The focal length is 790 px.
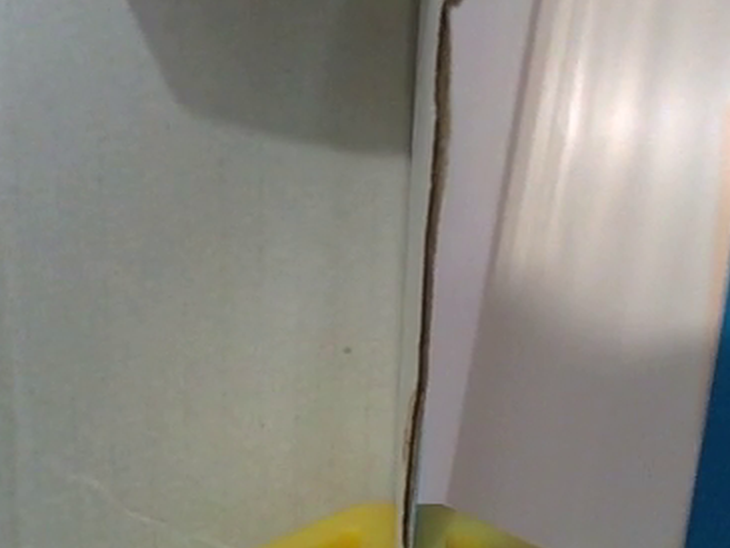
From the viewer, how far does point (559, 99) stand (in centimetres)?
47.0

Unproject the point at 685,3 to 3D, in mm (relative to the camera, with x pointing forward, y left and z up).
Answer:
(446, -186, 157)

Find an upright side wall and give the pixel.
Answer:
[429,185]

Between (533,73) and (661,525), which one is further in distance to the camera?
(533,73)

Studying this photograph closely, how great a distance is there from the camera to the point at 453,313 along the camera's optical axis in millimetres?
412

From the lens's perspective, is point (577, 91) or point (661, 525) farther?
point (577, 91)

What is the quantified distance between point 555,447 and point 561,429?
11 millimetres

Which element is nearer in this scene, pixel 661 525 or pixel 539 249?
pixel 661 525

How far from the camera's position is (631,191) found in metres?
0.45

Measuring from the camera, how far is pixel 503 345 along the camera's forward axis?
0.47 metres

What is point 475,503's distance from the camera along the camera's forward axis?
1.521 feet

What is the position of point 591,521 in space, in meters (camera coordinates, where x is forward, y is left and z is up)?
(0.434, -0.126, -0.138)

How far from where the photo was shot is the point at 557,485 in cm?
44.5

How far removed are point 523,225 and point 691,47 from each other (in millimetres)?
140

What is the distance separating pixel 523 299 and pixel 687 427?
11.5 cm

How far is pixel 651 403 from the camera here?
429 millimetres

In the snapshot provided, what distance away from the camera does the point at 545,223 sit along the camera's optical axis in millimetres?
465

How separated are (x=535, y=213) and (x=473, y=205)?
7.2cm
